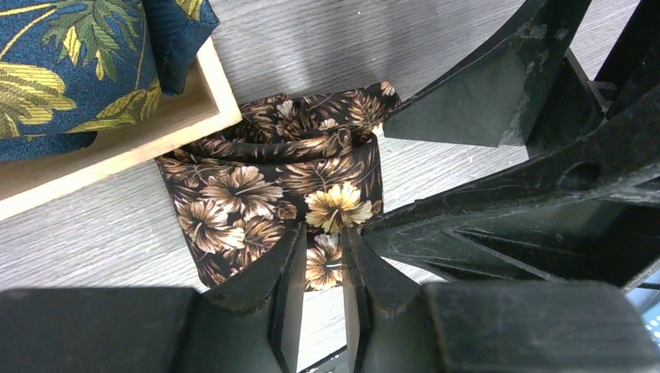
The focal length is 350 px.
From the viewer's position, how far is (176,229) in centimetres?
18.7

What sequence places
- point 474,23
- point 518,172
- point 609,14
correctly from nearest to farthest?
1. point 518,172
2. point 474,23
3. point 609,14

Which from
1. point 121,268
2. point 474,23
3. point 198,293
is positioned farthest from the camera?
point 474,23

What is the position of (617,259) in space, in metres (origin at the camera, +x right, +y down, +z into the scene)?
(0.083, 0.021, 0.098)

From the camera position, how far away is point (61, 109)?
3.40 inches

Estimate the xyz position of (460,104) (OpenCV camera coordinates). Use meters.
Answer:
(0.066, -0.042, 0.175)

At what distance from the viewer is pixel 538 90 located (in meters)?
0.162

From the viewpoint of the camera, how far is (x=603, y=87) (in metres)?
0.134

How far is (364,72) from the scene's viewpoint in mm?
196

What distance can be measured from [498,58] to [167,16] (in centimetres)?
13.6

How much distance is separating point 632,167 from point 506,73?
3.85 inches

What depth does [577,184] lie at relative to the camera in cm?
8.7

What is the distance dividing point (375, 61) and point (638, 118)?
137mm

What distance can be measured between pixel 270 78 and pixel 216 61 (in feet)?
0.201

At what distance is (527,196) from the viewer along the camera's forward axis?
0.313 feet

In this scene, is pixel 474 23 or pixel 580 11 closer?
pixel 580 11

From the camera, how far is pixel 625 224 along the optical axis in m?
0.097

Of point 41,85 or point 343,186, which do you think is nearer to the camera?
point 41,85

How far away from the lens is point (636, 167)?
7.5 centimetres

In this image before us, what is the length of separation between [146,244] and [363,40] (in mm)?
160

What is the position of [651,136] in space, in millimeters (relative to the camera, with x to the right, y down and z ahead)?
(70, -11, 75)

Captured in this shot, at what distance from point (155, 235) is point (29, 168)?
0.235 ft

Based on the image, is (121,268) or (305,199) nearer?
(305,199)
